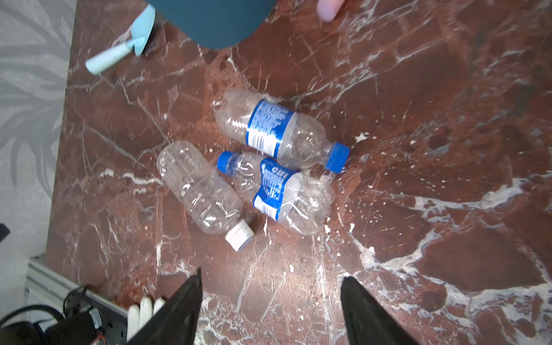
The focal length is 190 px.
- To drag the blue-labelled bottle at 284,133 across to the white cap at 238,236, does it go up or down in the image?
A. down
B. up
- A. down
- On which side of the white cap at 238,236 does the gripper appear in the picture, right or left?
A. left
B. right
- B. right
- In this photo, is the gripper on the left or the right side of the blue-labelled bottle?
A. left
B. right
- A. left
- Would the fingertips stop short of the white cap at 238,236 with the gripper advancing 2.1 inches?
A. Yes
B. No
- A. Yes
